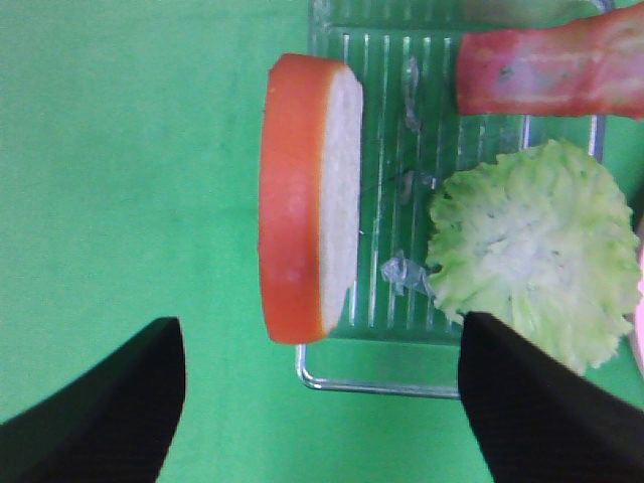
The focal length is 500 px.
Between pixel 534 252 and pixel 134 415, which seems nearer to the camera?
pixel 134 415

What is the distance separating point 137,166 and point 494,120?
198 mm

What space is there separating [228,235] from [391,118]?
11.2 centimetres

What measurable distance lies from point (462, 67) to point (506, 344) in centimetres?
19.9

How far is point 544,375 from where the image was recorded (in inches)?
3.46

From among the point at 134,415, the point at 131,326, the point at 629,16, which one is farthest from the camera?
the point at 131,326

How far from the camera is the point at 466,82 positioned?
26.4 cm

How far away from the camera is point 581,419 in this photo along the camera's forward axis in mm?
74

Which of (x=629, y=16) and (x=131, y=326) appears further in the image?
(x=131, y=326)

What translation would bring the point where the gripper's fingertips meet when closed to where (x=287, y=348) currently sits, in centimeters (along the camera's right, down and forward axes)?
(-1.9, 4.3, 16.9)

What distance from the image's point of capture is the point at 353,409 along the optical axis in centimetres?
29.3

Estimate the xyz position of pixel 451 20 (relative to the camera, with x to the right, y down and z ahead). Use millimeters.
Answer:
(70, -105, 265)

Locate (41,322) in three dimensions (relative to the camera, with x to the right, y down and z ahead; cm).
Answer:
(-16.2, 6.0, 29.2)

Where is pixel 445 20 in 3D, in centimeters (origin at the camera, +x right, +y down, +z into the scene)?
(6.6, -10.5, 26.5)

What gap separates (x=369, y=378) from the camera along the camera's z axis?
0.953 ft

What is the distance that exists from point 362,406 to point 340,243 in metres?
0.150

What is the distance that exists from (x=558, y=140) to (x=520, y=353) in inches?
6.91

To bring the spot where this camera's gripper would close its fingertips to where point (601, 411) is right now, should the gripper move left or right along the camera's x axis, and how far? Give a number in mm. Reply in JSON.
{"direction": "right", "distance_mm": 43}

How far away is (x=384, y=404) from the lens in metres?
0.292

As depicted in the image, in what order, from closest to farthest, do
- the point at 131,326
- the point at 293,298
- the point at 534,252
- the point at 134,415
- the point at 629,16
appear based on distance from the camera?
the point at 134,415, the point at 293,298, the point at 629,16, the point at 534,252, the point at 131,326

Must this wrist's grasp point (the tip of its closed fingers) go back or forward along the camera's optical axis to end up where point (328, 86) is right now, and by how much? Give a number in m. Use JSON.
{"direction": "forward", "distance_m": 0.028}

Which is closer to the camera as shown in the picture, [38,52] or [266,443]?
[38,52]

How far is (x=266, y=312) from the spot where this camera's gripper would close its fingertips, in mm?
36

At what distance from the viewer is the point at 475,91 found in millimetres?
265

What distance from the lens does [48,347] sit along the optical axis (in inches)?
11.55

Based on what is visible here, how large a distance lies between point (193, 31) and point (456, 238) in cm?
18.2

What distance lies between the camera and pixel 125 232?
0.931 feet
